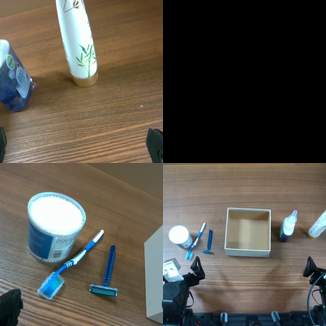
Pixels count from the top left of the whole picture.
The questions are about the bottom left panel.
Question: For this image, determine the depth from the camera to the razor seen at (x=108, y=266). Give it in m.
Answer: I'd say 0.273 metres.

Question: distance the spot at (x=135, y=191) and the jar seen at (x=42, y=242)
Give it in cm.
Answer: Around 45.8 centimetres.

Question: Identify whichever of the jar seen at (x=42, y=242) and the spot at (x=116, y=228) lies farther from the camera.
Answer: Farther: the spot at (x=116, y=228)

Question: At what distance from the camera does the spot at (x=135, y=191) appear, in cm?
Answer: The spot at (x=135, y=191) sits about 53.3 centimetres away.

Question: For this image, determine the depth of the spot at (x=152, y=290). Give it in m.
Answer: Its depth is about 0.253 metres.

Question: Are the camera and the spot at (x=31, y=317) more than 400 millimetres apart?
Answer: nope

